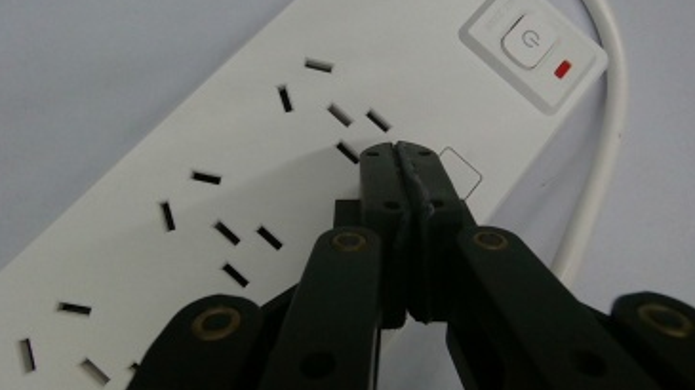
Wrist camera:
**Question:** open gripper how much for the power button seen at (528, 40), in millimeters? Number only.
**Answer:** 13

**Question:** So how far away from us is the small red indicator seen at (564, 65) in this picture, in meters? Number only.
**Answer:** 0.128

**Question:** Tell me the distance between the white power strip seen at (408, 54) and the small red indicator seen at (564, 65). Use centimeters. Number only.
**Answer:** 4.9

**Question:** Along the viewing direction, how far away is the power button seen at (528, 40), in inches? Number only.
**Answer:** 5.0

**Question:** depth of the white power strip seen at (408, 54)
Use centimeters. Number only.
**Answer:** 12.3

